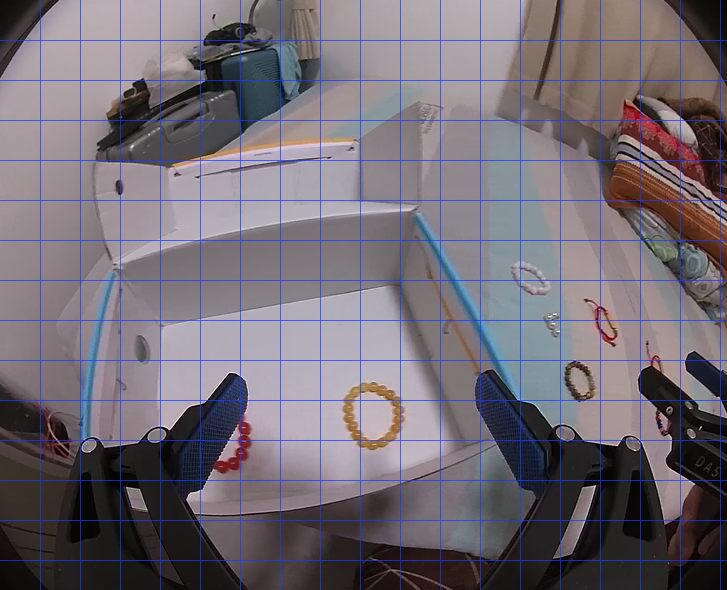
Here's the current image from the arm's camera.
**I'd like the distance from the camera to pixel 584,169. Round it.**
78cm or so.

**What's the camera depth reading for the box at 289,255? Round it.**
29cm or so.

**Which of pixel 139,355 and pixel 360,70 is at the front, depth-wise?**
Closer: pixel 139,355

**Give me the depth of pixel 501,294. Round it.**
38cm from the camera.

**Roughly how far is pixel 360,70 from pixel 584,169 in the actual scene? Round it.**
The distance is about 103cm.

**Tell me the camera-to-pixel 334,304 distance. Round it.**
35cm from the camera.

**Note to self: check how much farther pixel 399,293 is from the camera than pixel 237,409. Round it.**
That's about 27cm.

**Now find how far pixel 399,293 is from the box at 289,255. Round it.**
About 15cm.

